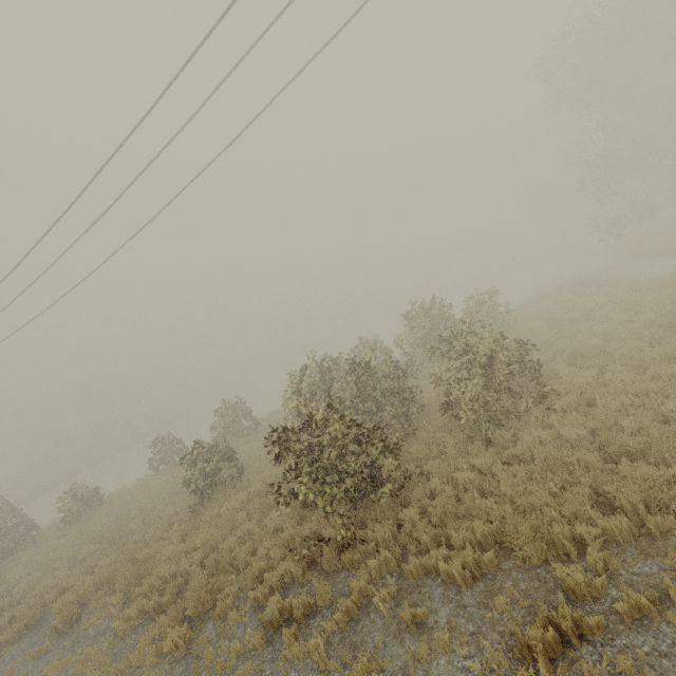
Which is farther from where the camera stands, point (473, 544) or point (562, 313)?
point (562, 313)

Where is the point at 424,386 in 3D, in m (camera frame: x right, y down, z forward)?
(3.69, 2.06, 14.48)

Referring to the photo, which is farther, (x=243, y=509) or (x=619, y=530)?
(x=243, y=509)

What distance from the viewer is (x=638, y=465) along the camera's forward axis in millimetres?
5863

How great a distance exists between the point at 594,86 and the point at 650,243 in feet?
36.0

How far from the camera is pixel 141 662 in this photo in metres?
6.67

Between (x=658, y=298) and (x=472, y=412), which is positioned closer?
(x=472, y=412)

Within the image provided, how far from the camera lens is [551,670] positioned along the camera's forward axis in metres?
3.79

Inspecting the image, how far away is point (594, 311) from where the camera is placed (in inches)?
542

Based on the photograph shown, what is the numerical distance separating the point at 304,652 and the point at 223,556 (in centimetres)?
447

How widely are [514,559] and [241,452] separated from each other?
15381 millimetres

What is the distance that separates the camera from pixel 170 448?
23125 mm

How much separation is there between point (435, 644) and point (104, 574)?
1098 cm

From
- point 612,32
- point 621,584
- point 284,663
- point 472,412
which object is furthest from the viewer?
point 612,32

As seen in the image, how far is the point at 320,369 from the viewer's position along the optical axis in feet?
44.9

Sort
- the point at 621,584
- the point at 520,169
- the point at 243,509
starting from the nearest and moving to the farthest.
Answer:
the point at 621,584
the point at 243,509
the point at 520,169

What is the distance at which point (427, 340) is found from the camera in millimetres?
15688

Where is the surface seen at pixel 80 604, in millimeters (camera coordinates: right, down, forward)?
(-7704, 7989, 10125)
